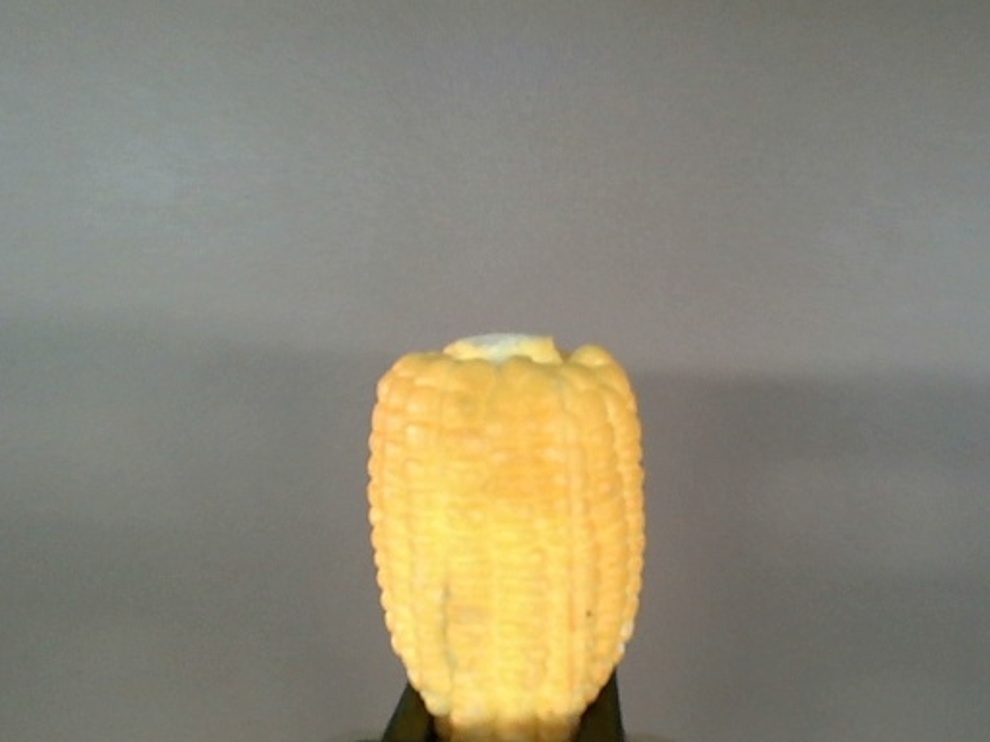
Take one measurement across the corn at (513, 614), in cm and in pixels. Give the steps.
Actual size ≈ 4.4 cm
Edge pixels: (386, 618), (634, 611)
Size in the image = sqrt((634 - 386)^2 + (618 - 611)^2) = 248 px
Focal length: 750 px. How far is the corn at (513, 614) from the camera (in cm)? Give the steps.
Distance from the camera = focal length * actual size / size in the image = 750 * 4.4 / 248 = 13.3 cm
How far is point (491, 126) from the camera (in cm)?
25.2
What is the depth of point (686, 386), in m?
0.268
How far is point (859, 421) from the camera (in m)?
0.270
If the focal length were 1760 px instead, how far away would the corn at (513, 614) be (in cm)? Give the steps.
Distance from the camera = focal length * actual size / size in the image = 1760 * 4.4 / 248 = 31.2 cm
